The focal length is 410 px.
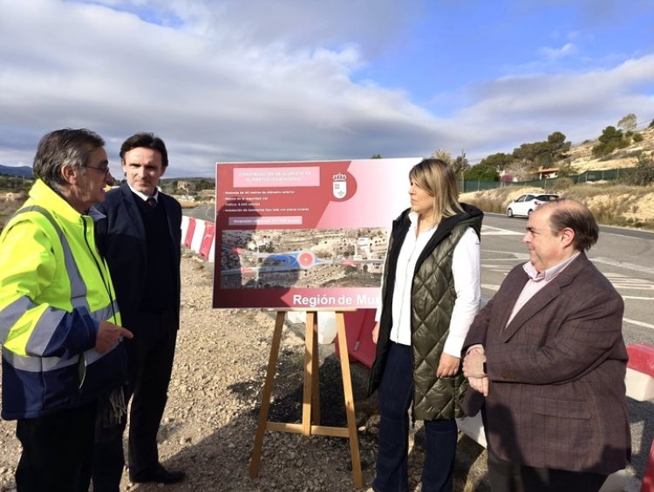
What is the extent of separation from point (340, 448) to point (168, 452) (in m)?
1.31

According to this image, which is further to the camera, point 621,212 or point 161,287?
point 621,212

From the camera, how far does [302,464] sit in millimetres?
2986

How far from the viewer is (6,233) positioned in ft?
4.91

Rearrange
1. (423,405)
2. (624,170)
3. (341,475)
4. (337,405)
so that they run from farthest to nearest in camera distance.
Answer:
(624,170) → (337,405) → (341,475) → (423,405)

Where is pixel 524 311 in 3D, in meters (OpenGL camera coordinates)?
(0.82, -0.27, -1.73)

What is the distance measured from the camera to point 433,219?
7.34 feet

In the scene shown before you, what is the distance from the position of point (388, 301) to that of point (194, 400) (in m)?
2.51

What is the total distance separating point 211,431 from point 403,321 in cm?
211

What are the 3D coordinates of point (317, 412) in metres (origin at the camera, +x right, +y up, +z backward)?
(-0.07, -1.34, -3.33)

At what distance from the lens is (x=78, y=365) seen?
164cm

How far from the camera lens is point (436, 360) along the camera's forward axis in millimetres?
2188

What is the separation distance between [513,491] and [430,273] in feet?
3.40

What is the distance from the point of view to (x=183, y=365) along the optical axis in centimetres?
469

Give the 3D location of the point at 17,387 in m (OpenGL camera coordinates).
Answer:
(-1.16, -0.53, -1.56)

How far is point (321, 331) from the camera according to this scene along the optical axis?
5.02 meters

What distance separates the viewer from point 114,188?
2.51m

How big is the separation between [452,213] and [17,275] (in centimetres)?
191

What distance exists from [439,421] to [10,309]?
2.05 m

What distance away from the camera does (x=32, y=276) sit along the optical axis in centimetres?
146

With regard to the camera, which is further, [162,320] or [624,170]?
[624,170]

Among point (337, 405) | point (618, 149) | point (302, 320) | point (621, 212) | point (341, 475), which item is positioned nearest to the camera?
point (341, 475)

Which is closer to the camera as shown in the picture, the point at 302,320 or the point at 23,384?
the point at 23,384
